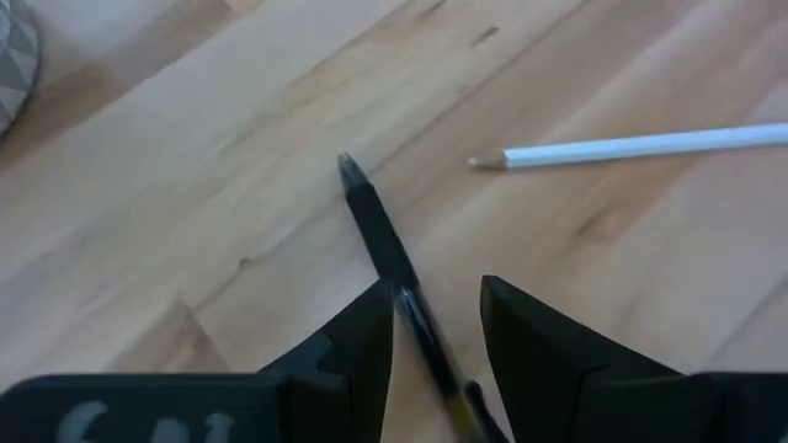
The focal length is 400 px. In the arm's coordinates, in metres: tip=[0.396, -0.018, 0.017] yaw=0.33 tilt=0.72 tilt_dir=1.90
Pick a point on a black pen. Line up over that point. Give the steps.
Black pen: pixel (383, 240)
Spot straight below the gripper: (430, 307)
Offset right in the image ~ -0.015 m
Offset up in the image ~ 0.021 m
Image right, in the arm's axes = (cos(yaw), sin(yaw)) = (cos(0.33), sin(0.33)) = (0.946, 0.324)
Image up, in the arm's axes = (-sin(yaw), cos(yaw)) = (-0.324, 0.946)
Move = offset right * image right + offset up * image up = -0.015 * (0.946, 0.324) + 0.021 * (-0.324, 0.946) = (-0.021, 0.015) m
Target = tip + move = (0.396, -0.018) + (-0.021, 0.015) = (0.375, -0.003) m
Distance to move = sqrt((-0.021)**2 + 0.015**2) = 0.026 m
Lined up before the move (within 0.02 m)? 0.026 >= 0.02, so no
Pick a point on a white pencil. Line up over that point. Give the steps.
White pencil: pixel (640, 147)
Spot straight below the gripper: (430, 307)
Offset right in the image ~ 0.079 m
Offset up in the image ~ 0.057 m
Image right, in the arm's axes = (cos(yaw), sin(yaw)) = (cos(0.33), sin(0.33)) = (0.946, 0.324)
Image up, in the arm's axes = (-sin(yaw), cos(yaw)) = (-0.324, 0.946)
Move = offset right * image right + offset up * image up = 0.079 * (0.946, 0.324) + 0.057 * (-0.324, 0.946) = (0.056, 0.080) m
Target = tip + move = (0.396, -0.018) + (0.056, 0.080) = (0.452, 0.062) m
Distance to move = sqrt(0.056**2 + 0.080**2) = 0.098 m
Lined up before the move (within 0.02 m)? 0.098 >= 0.02, so no
